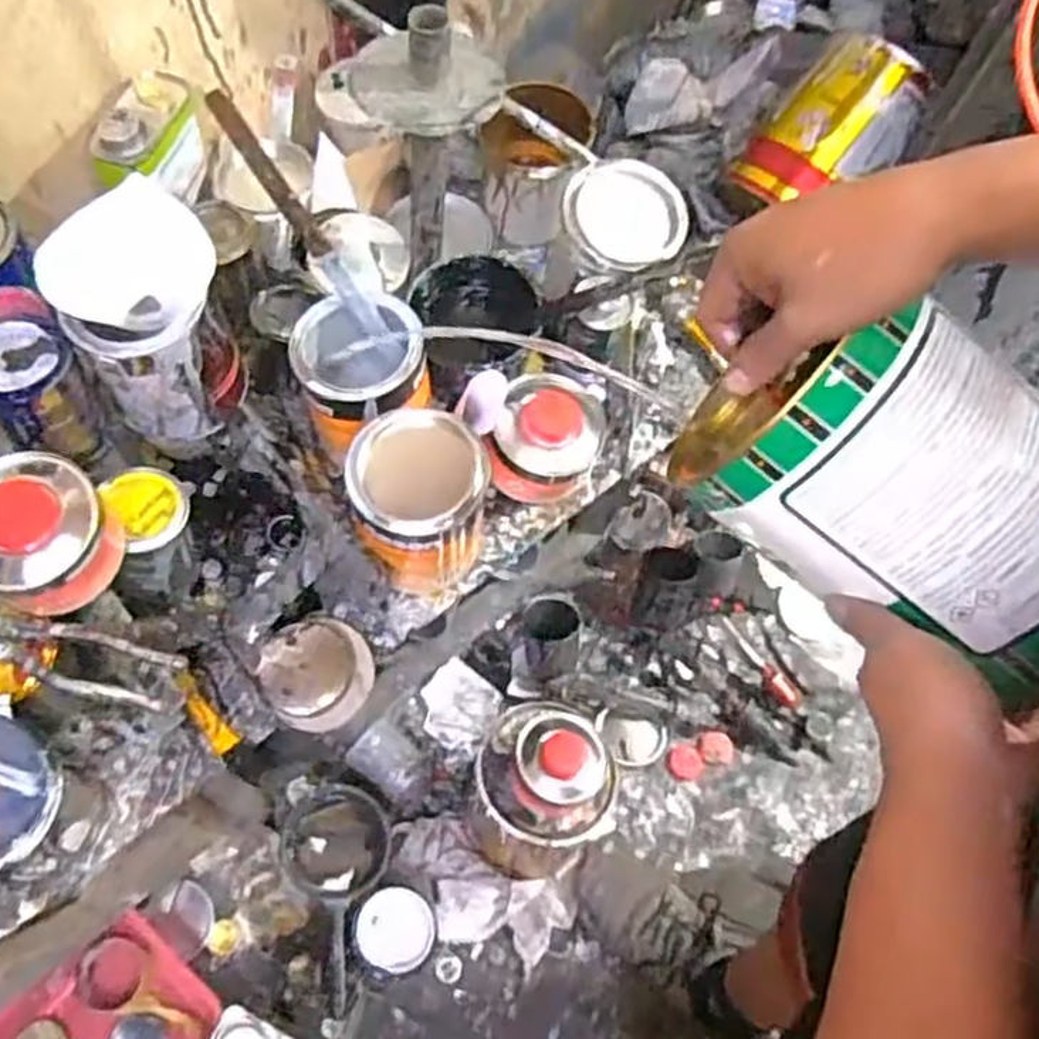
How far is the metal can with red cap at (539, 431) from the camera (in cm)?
82.1
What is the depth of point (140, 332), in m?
0.636
